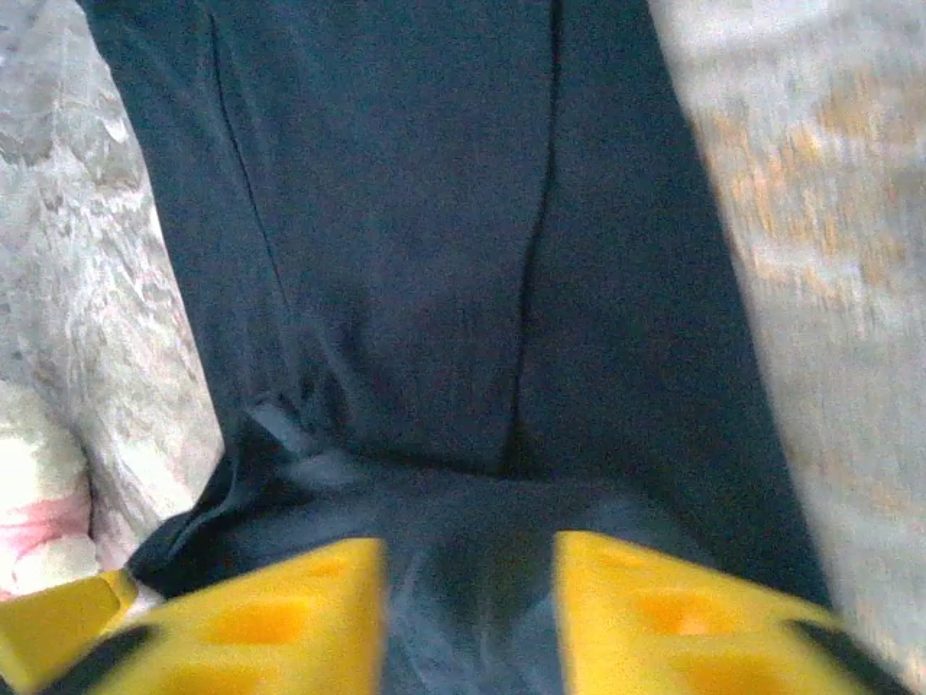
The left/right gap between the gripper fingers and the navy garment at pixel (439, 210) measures 0.9 centimeters to the left.
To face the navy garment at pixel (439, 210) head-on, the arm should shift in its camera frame up.
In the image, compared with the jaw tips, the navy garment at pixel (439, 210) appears higher.
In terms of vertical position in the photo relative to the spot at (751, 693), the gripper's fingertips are further up.
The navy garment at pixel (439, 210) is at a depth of 19.1 centimeters.
